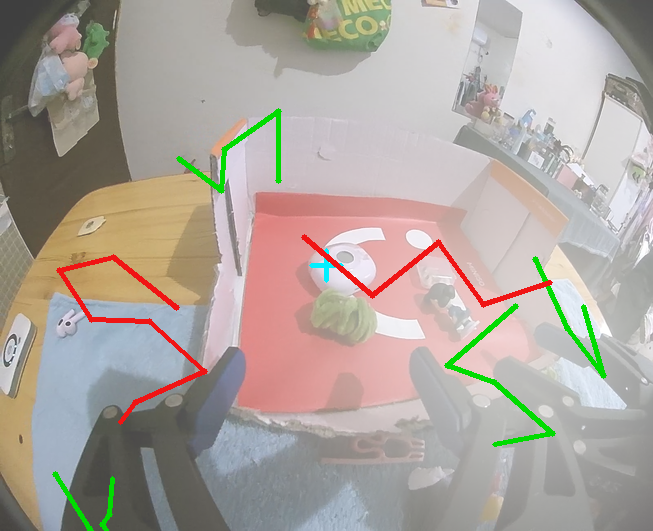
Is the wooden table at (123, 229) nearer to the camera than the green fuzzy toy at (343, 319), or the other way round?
green fuzzy toy

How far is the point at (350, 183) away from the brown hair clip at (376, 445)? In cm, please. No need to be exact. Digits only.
23

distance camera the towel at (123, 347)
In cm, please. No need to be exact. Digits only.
14

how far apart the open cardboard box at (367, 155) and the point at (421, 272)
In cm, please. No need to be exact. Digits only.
13

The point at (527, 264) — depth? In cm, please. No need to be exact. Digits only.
20

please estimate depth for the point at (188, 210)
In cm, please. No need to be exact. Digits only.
27

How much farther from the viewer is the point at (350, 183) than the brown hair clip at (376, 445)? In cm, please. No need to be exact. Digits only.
13

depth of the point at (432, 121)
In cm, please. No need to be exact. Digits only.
100

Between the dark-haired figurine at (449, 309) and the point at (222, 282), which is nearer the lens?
point at (222, 282)

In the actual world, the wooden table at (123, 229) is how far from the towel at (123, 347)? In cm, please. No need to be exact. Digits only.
18

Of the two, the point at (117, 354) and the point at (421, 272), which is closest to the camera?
point at (117, 354)

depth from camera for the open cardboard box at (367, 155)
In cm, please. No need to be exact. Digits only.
23

